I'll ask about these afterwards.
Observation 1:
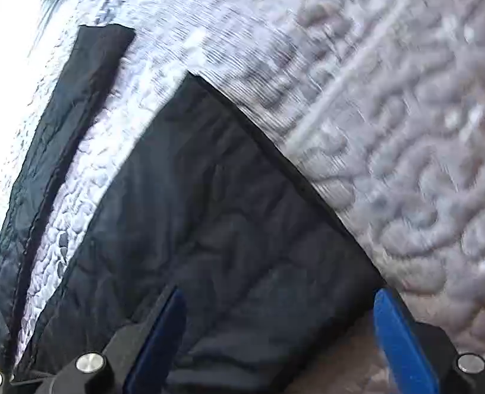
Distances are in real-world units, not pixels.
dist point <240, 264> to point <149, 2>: 35 cm
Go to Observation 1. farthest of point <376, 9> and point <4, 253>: Point <4, 253>
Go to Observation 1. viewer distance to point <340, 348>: 18 cm
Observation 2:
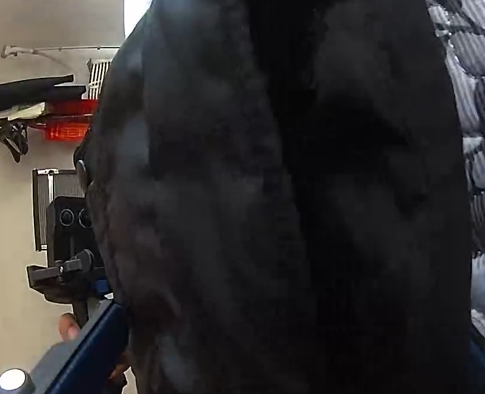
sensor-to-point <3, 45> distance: 223 cm
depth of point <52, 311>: 222 cm
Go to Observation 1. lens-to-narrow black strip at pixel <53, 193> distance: 39 cm
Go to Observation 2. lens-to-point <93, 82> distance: 245 cm
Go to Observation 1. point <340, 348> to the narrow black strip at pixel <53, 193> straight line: 36 cm
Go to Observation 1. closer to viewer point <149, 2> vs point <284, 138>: Point <284, 138>
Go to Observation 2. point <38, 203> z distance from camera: 178 cm
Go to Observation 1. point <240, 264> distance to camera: 21 cm
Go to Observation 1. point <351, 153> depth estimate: 20 cm
